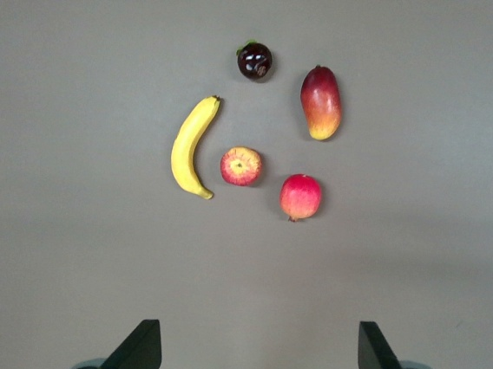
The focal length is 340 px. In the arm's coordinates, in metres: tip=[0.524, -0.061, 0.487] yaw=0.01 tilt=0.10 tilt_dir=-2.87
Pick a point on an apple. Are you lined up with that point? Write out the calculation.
Apple: at (241, 162)
Going straight down, the gripper lands at: (299, 218)
Gap right in the picture ≈ -0.098 m
Gap up in the picture ≈ 0.100 m
Picture right, in the arm's axes = (cos(yaw), sin(yaw)) = (cos(0.01), sin(0.01)) = (1.000, 0.010)
Picture up, in the arm's axes = (-sin(yaw), cos(yaw)) = (-0.010, 1.000)
Move = gap right * picture right + gap up * picture up = -0.098 * (1.000, 0.010) + 0.100 * (-0.010, 1.000) = (-0.099, 0.099) m
New position = tip + move = (0.524, -0.061) + (-0.099, 0.099) = (0.425, 0.038) m
Distance to move = sqrt((-0.099)^2 + 0.099^2) = 0.140 m
Lined up (within 0.02 m)? 0.140 >= 0.02, so no
